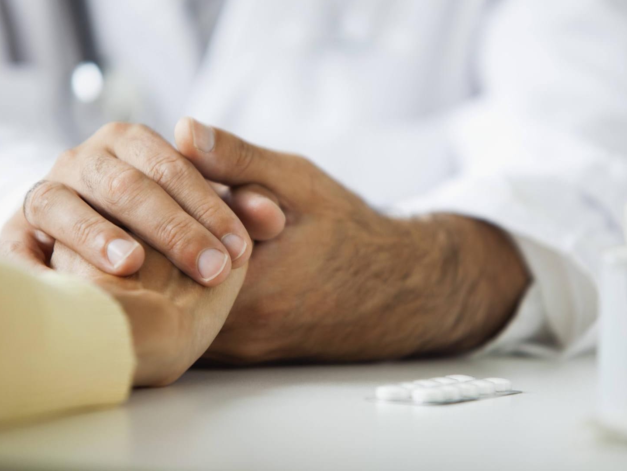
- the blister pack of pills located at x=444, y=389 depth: 49.0cm
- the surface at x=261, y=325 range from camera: 59.6cm
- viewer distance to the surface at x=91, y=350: 45.5cm
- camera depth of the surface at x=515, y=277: 69.7cm
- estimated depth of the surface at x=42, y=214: 56.9cm
